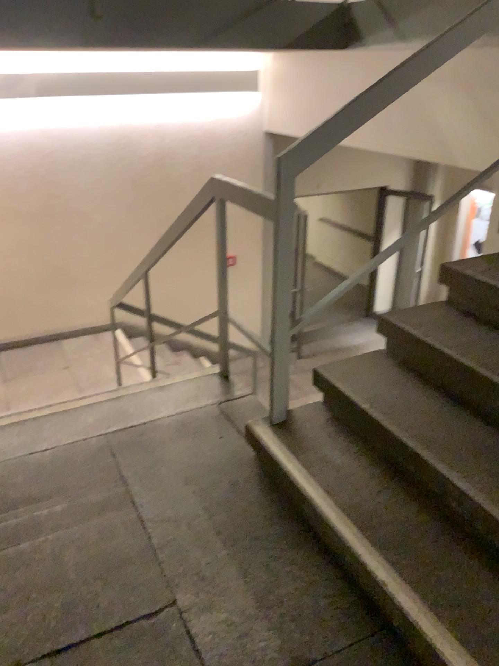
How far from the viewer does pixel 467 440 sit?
5.48ft

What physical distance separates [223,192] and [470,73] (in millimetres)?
2959

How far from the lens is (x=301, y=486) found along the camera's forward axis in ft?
5.63

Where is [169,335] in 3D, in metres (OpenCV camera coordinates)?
(-0.46, 0.06, 3.20)

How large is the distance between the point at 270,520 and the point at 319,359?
2.12 ft

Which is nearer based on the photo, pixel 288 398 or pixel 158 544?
pixel 158 544

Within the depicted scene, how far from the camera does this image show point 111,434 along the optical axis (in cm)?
226

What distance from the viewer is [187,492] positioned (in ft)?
6.37

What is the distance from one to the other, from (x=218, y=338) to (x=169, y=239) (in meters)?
0.67

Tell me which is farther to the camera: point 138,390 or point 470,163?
point 470,163

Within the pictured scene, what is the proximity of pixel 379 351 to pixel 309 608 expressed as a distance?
1.04 meters

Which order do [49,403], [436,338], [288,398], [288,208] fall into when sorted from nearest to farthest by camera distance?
[288,208] → [436,338] → [288,398] → [49,403]

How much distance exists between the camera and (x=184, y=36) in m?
4.04

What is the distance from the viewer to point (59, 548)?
5.65 feet

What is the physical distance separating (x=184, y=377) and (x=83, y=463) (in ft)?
2.43

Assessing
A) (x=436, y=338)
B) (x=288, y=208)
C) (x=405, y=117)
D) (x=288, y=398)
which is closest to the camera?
(x=288, y=208)

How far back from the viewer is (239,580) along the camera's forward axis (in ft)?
5.26

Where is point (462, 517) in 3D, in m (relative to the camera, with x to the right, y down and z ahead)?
(0.59, 0.53, 1.52)

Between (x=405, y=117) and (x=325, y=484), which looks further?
(x=405, y=117)

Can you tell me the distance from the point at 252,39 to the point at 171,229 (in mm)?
2277

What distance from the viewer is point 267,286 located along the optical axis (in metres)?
1.82

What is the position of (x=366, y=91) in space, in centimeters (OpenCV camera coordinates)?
(35, -69, 165)

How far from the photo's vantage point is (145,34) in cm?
392
